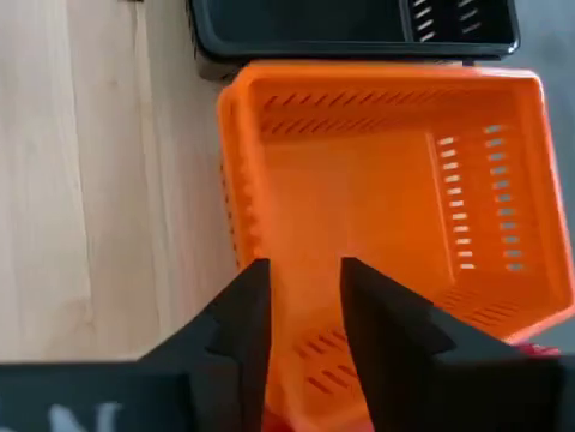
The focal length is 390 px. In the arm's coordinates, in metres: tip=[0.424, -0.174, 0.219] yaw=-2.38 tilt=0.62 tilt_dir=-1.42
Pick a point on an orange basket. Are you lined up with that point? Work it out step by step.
Orange basket: pixel (436, 187)
Where the gripper would land if lowered vertically: (175, 273)
Offset right in the image: about 0.236 m
Offset up in the image: about 0.081 m
Image right, in the arm's axes = (cos(yaw), sin(yaw)) = (cos(-2.38), sin(-2.38)) = (-0.724, -0.690)
Image up, in the arm's axes = (-sin(yaw), cos(yaw)) = (0.690, -0.724)
Move = offset right * image right + offset up * image up = 0.236 * (-0.724, -0.690) + 0.081 * (0.690, -0.724) = (-0.115, -0.221) m
Goal = tip + move = (0.424, -0.174) + (-0.115, -0.221) = (0.309, -0.395) m
Distance to move = sqrt((-0.115)^2 + (-0.221)^2) = 0.249 m
Lined up (within 0.02 m)? 0.249 >= 0.02, so no
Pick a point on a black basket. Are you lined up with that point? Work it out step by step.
Black basket: pixel (244, 30)
Where the gripper would land if lowered vertically: (175, 273)
Offset right in the image: about 0.054 m
Offset up in the image: about 0.222 m
Image right, in the arm's axes = (cos(yaw), sin(yaw)) = (cos(-2.38), sin(-2.38)) = (-0.724, -0.690)
Image up, in the arm's axes = (-sin(yaw), cos(yaw)) = (0.690, -0.724)
Move = offset right * image right + offset up * image up = 0.054 * (-0.724, -0.690) + 0.222 * (0.690, -0.724) = (0.114, -0.198) m
Goal = tip + move = (0.424, -0.174) + (0.114, -0.198) = (0.538, -0.372) m
Distance to move = sqrt(0.114^2 + (-0.198)^2) = 0.228 m
Lined up (within 0.02 m)? 0.228 >= 0.02, so no
